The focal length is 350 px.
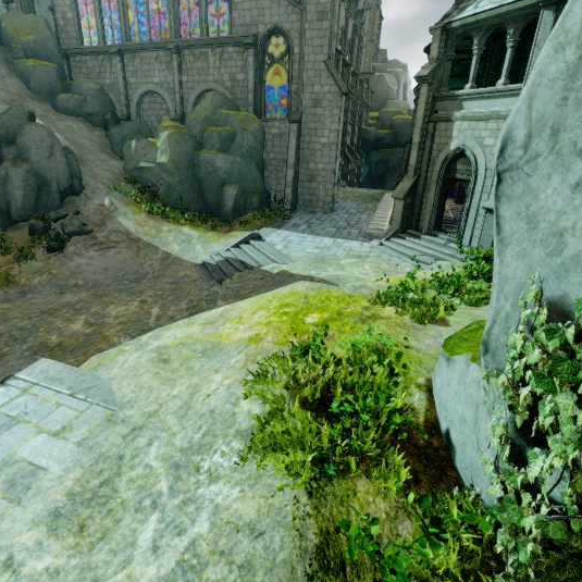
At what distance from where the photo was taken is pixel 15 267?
1522 cm

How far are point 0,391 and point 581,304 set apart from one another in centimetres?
926

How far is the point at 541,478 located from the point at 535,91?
335cm

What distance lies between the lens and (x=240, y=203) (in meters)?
21.2

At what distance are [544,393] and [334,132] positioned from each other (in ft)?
71.5

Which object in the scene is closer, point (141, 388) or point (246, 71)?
point (141, 388)

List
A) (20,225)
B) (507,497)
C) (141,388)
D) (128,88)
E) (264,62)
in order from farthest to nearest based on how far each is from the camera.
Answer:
(128,88) > (264,62) > (20,225) > (141,388) > (507,497)

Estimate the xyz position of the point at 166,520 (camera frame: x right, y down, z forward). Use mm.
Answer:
(-1637, 2992, 4660)

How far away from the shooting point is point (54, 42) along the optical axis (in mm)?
24090

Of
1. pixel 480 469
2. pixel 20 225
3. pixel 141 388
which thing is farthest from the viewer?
pixel 20 225

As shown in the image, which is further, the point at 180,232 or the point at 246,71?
the point at 246,71

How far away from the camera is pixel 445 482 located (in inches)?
178

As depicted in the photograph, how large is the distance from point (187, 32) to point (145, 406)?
4684 cm

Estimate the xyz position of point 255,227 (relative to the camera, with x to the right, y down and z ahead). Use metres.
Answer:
(-2.16, -3.77, 20.28)

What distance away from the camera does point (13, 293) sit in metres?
14.2

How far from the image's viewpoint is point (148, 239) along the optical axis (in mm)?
18269

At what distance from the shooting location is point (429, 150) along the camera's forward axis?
51.9 feet

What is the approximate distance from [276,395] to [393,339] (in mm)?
2847

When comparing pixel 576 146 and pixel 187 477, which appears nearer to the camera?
pixel 576 146

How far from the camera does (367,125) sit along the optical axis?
175 ft

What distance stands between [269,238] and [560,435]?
15655 mm

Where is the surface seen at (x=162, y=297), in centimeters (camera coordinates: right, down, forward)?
(-498, 23, 1324)

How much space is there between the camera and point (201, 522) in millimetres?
4432
